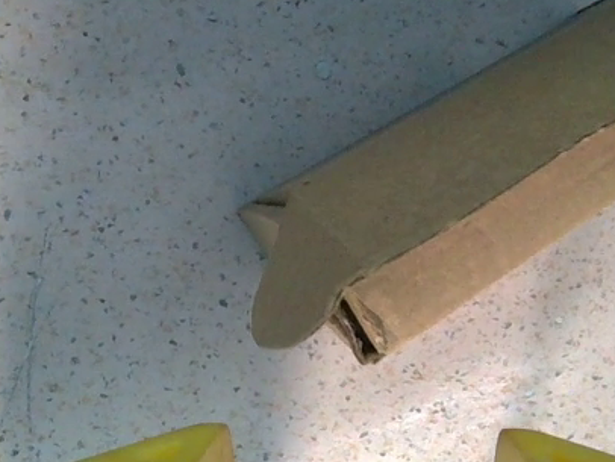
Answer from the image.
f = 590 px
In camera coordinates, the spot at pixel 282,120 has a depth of 27 centimetres.
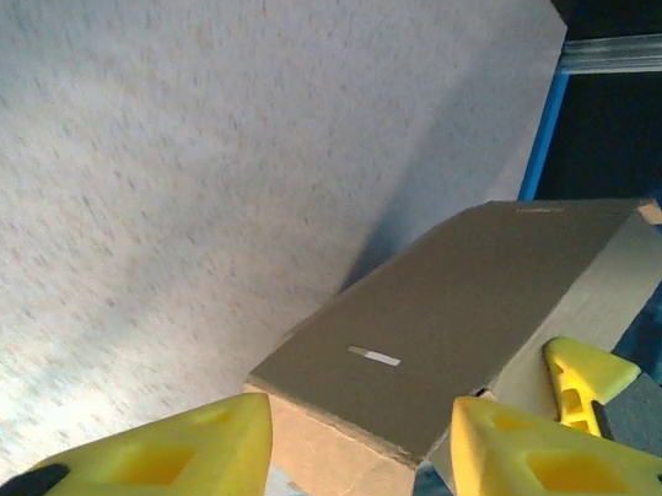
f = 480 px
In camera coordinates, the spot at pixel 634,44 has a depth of 68 centimetres.
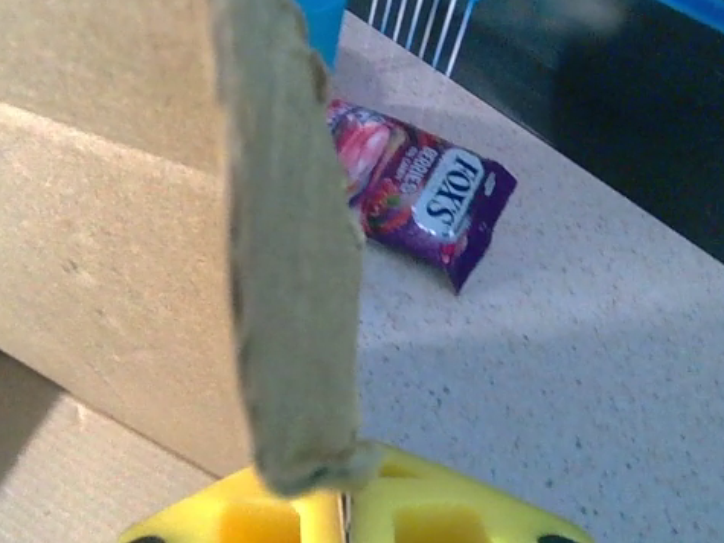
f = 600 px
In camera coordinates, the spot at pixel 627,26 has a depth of 43 centimetres.
